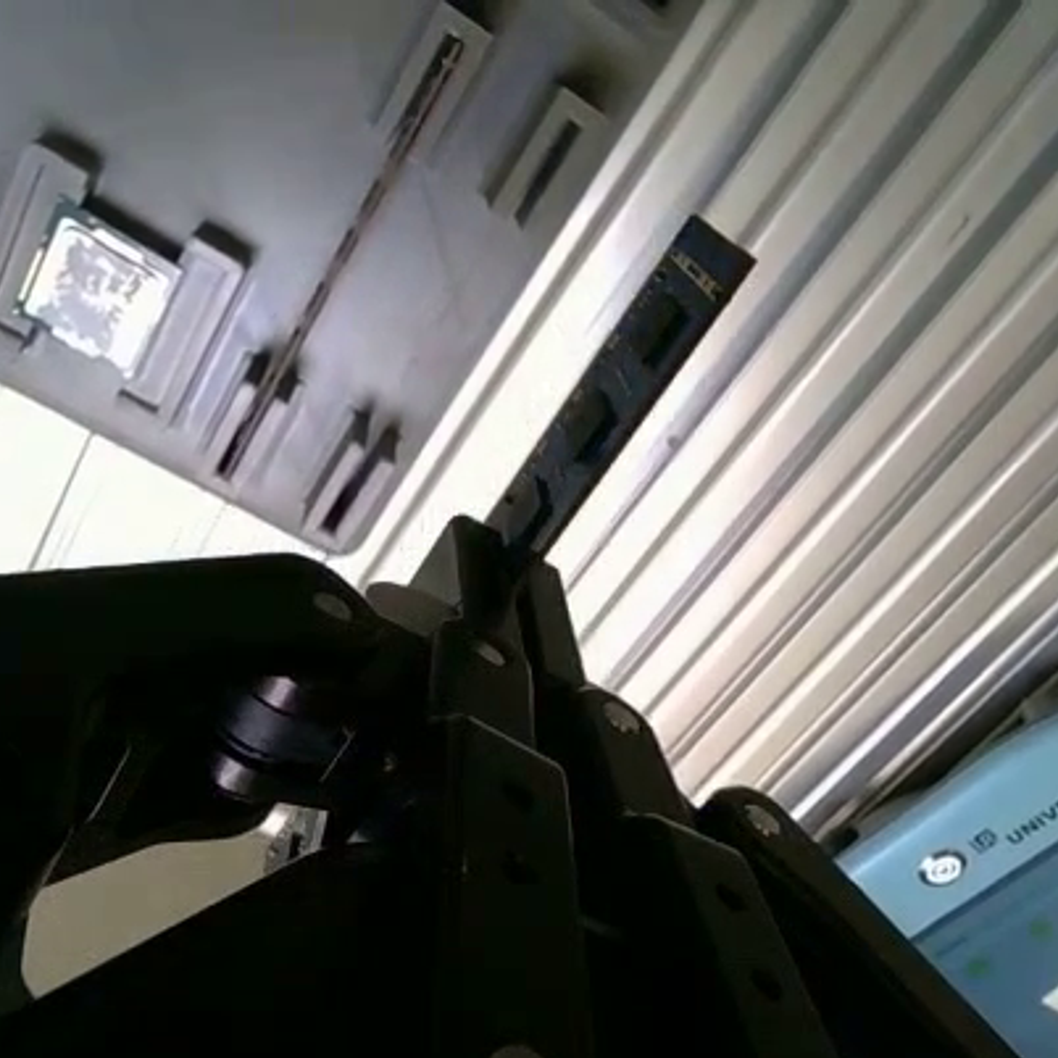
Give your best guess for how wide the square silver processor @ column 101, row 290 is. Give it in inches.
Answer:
1.5
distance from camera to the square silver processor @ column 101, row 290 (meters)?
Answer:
0.293
